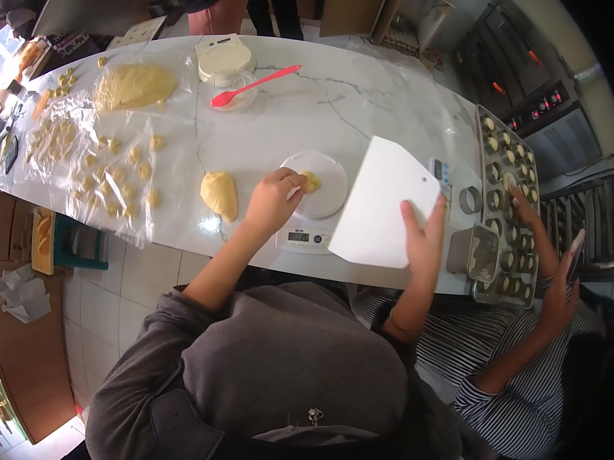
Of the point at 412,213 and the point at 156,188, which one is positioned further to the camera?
the point at 156,188

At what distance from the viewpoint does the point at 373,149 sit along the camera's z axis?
0.328m

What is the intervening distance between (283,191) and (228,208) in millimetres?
135

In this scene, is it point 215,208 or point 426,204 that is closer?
point 426,204

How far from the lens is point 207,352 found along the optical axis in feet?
0.551

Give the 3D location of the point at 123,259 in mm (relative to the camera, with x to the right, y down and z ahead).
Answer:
(-1065, 185, 1069)

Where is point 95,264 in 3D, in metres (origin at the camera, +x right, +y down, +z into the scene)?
(-1.240, 0.220, 0.970)

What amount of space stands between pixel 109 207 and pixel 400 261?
0.550 metres

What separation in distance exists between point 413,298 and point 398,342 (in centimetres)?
6.8

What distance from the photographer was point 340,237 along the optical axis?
35.4cm

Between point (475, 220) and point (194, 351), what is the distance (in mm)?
660

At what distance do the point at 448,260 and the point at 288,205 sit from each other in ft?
1.317

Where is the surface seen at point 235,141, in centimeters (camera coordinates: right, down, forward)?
(-14.2, -18.2, 44.4)

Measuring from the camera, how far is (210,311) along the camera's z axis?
290 millimetres

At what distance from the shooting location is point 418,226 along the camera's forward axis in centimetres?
29.2

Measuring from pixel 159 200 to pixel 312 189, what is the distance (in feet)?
0.989

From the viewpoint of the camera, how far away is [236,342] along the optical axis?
179mm

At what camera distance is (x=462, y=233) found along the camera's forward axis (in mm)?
434

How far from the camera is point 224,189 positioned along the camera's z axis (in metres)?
0.404

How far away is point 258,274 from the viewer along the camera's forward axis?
433 mm

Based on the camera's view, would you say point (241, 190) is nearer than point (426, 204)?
No
